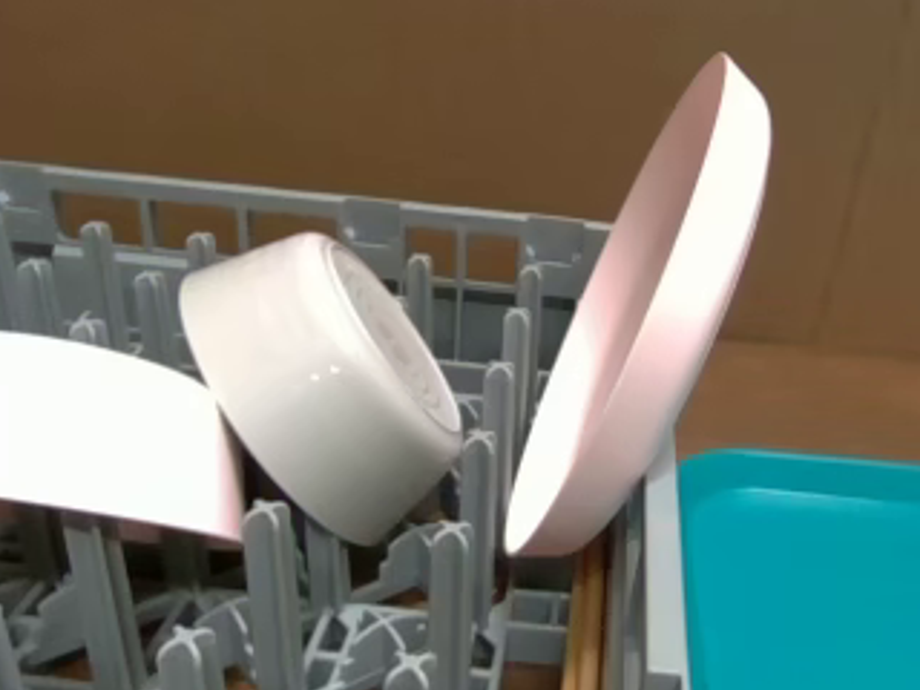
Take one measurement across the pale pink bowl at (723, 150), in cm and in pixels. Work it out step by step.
Real span: about 15.0 cm
Opposite edges: (544, 554), (749, 85)
Apparent span = sqrt((749 - 544)^2 + (554 - 85)^2) = 512 px
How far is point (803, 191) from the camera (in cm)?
56.6
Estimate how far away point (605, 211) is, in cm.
57.7
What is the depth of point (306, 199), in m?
0.479
